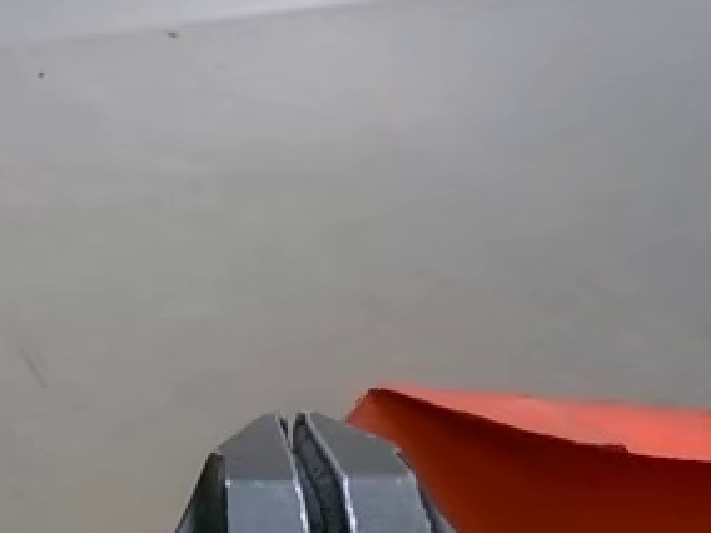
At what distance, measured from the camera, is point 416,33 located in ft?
1.262

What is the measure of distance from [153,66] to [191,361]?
13.6 cm

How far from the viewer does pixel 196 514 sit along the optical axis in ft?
0.252

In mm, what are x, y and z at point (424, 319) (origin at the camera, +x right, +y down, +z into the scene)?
(17, 14, 258)

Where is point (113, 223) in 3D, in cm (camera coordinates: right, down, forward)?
(-6.3, -1.1, 25.7)

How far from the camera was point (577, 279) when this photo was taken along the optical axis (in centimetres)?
29.0

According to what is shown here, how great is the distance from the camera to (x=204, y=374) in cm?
22.0

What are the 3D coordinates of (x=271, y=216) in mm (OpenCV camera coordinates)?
(-24, -14, 275)

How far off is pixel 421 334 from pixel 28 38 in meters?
0.167

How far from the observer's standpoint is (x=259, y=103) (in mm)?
321

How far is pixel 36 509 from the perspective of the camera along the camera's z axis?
0.598 ft

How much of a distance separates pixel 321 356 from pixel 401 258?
0.166 feet

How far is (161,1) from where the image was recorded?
1.185 ft

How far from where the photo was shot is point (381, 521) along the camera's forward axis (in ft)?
0.236

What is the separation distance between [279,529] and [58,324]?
166 millimetres

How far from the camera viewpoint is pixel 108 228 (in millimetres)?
255
